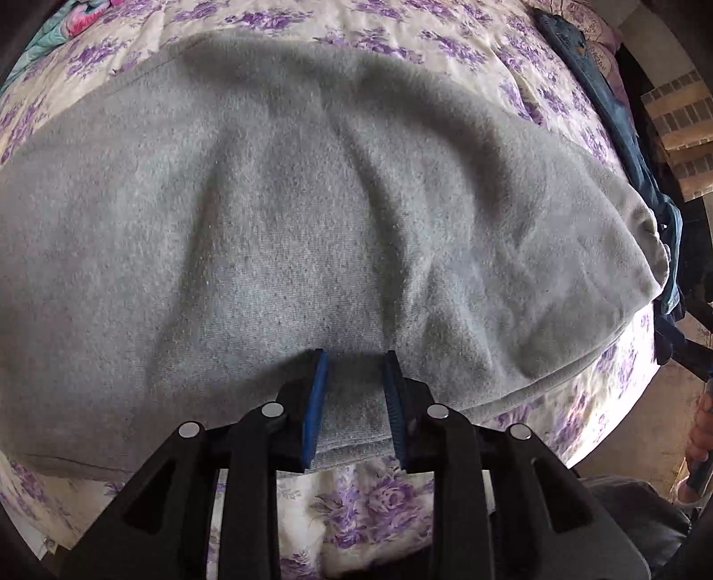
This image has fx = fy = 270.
distance from camera to the floral bedspread at (369, 495)? Report lengths in m. 0.115
distance from camera to the spot at pixel (442, 79)? Report lengths in m. 0.103
distance from camera to the spot at pixel (317, 168)? Report lengths in m. 0.107
distance from camera to the spot at pixel (310, 126)? Report lengths in m. 0.107
distance from camera to the spot at pixel (125, 333)? Report lengths in m. 0.086
distance from camera to the spot at pixel (308, 524)? Report lengths in m. 0.106
